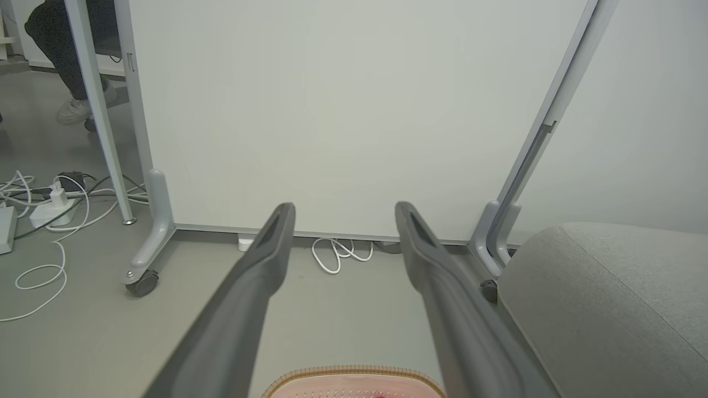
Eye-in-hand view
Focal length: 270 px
- Tell which is farther away: pixel (606, 106) or pixel (584, 187). Tell me briefly.
- That's pixel (584, 187).
- At what distance from the camera does pixel (315, 161) appear? Tell me briefly.
- Looks like 711 millimeters.
- nearer the camera? pixel (391, 239) or pixel (239, 82)
Tell me briefly.
- Pixel (239, 82) is in front.
- Pixel (55, 308) or pixel (634, 183): which one is nearer the camera? Tell me briefly.
- Pixel (55, 308), I think.
- Now find how far pixel (391, 239) is from pixel (584, 187). Tell me briefly.
- Approximately 640 millimeters.
- How far apart, point to point, are pixel (315, 161) and pixel (55, 308)? Tell me briefly.
- That's roughly 680 millimeters.
- Find the real distance, not the image one, between pixel (634, 183) and pixel (239, 82). Tell me briefly.
- ~1225 millimeters
